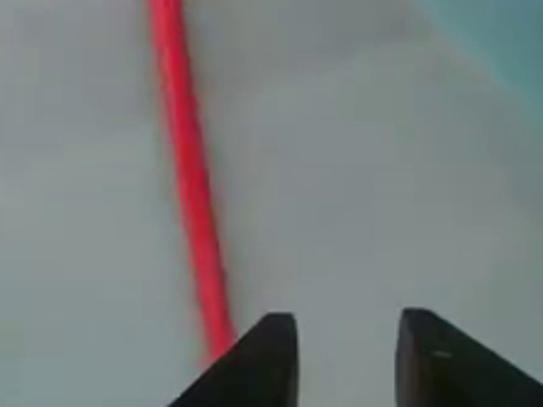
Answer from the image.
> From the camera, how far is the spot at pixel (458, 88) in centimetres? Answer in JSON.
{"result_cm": 19.1}
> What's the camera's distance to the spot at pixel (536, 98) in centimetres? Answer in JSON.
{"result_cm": 19.2}
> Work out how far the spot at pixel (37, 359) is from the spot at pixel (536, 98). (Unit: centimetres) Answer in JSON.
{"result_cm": 13.9}
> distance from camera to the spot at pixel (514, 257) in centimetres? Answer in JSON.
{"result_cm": 19.9}
